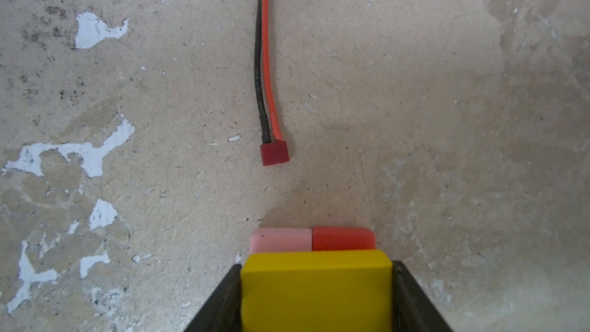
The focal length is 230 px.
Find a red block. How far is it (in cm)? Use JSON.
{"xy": [342, 238], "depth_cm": 10.9}
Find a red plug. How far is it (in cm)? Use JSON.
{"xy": [274, 152], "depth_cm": 12.0}
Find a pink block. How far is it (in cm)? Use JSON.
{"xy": [280, 240], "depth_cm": 10.8}
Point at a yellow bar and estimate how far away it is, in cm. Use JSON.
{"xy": [315, 298], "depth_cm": 8.2}
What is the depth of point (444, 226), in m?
0.12
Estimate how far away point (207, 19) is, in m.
0.14
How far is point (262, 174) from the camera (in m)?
0.13
